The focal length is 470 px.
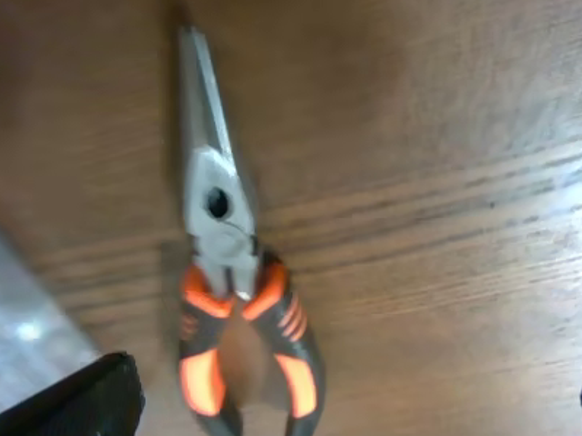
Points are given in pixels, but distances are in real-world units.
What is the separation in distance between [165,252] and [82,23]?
0.243 feet

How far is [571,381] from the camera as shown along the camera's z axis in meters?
0.185

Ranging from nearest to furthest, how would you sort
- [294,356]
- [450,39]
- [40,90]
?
[450,39]
[40,90]
[294,356]

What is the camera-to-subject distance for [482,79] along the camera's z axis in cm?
11.9

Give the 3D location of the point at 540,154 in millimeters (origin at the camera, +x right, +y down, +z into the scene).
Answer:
(73, -18, 129)

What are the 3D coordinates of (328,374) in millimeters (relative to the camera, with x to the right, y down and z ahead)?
(16, 64, 195)

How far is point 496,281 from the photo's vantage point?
0.158m

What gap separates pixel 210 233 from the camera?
0.141 metres

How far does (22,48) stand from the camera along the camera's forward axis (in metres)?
0.130

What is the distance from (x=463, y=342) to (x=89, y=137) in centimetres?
14.7

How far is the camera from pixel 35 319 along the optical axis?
0.563 ft

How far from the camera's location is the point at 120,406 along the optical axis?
0.095 meters

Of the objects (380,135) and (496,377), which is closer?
(380,135)

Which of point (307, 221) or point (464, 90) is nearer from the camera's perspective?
point (464, 90)

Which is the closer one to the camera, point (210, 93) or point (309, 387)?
point (210, 93)

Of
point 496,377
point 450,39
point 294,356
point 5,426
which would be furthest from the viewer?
point 496,377

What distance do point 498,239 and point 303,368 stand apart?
8.1cm

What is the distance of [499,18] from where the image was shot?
10.9 centimetres

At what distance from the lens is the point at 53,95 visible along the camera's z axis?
13.7 centimetres

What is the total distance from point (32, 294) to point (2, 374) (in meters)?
0.031

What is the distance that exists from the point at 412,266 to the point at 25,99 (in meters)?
0.125

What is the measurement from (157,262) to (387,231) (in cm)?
7.9

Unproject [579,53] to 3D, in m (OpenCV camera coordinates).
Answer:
(0.074, -0.043, 0.111)
